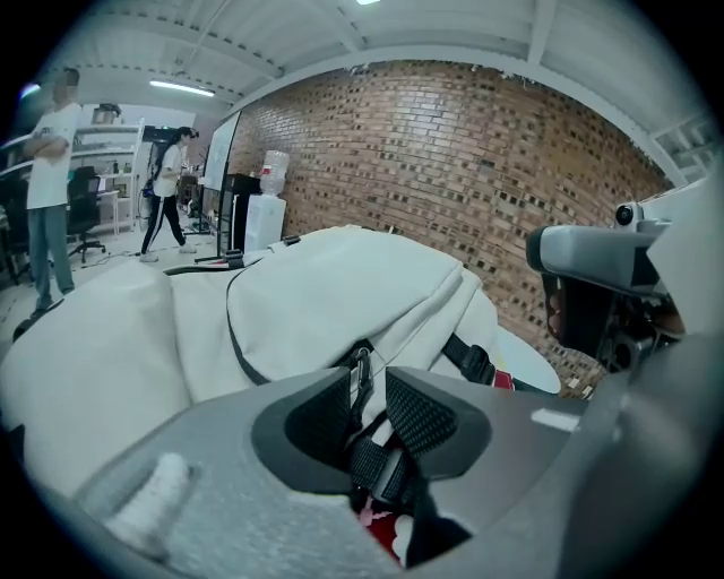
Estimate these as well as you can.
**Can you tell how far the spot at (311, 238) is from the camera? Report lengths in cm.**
Close to 33 cm.

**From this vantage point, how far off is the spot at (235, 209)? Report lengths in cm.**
Somewhere near 142 cm.

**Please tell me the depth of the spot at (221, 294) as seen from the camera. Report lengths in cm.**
It's 19 cm away.

